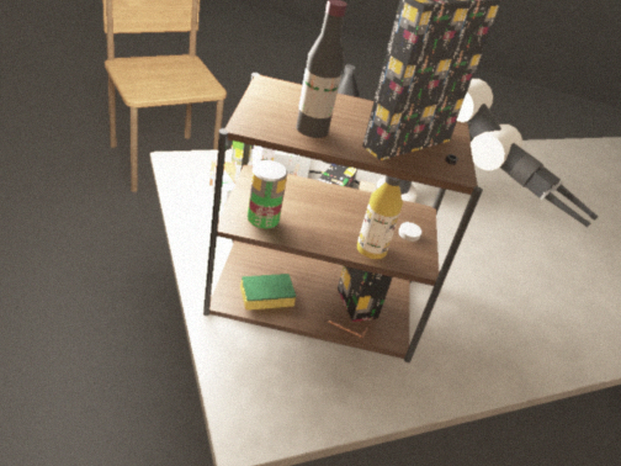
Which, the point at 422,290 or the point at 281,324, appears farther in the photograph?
the point at 422,290

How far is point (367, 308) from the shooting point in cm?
128.2

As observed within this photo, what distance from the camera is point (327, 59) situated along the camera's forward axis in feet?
3.024

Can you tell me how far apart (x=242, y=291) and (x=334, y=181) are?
467 millimetres

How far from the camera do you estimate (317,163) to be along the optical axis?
1795 millimetres

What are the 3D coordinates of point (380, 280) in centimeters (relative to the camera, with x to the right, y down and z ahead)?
(14.7, 9.9, 123.0)

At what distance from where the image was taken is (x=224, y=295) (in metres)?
1.294

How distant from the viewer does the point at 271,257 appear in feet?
4.635

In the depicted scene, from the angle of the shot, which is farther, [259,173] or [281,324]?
[281,324]

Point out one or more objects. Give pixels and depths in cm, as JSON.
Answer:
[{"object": "can", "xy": [266, 194], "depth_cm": 108.4}, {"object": "sponge", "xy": [267, 291], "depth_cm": 127.8}, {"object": "bottle", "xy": [323, 75], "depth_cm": 93.7}, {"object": "box", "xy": [428, 69], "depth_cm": 91.6}]

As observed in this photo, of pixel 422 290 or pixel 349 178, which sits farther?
pixel 349 178

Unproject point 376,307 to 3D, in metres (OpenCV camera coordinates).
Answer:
(0.145, 0.163, 1.288)

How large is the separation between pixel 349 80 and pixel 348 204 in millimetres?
542

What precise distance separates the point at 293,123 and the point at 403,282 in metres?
0.560

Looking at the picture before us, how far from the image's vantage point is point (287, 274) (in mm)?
1329

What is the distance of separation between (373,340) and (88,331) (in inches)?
46.25

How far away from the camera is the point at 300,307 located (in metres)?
1.304

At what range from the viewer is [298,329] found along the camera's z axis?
125.5cm
